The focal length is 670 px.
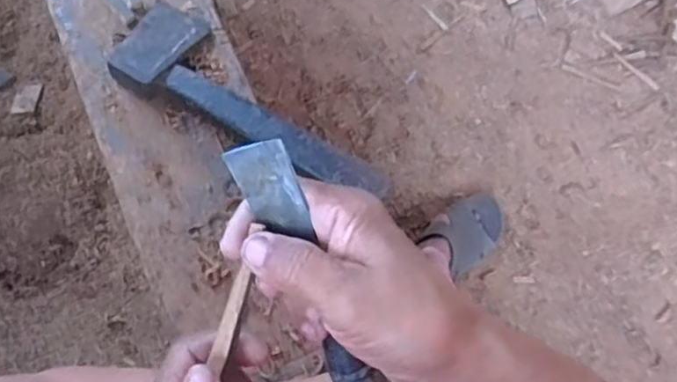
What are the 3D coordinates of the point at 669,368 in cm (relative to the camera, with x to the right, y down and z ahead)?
(58.9, 31.7, 132.8)

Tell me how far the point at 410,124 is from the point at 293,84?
253mm

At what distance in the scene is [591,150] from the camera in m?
1.404

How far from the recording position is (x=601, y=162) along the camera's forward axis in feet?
4.597

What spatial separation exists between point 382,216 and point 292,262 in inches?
1.99

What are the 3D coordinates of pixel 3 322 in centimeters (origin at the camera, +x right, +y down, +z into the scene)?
(-51.1, 20.2, 97.6)

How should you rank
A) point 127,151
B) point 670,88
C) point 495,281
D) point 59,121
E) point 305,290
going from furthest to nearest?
1. point 670,88
2. point 495,281
3. point 59,121
4. point 127,151
5. point 305,290

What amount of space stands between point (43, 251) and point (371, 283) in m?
0.959

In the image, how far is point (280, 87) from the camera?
4.559ft

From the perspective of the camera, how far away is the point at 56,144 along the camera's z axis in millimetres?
1146

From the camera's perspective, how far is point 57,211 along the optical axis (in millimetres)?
1095

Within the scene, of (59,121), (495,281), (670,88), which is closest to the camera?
(59,121)

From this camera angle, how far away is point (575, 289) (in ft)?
4.443

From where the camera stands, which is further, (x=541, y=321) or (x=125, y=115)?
(x=541, y=321)

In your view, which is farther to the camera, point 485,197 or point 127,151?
point 485,197

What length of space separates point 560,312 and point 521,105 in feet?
1.345

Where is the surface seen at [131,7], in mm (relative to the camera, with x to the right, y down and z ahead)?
(-237, -210, 735)

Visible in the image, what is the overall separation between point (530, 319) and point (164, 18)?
3.040 feet

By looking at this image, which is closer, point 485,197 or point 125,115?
point 125,115

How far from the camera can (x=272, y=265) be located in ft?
1.093

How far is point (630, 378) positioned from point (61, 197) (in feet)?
3.525

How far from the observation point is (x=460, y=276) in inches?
52.00

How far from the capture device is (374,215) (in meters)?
0.336
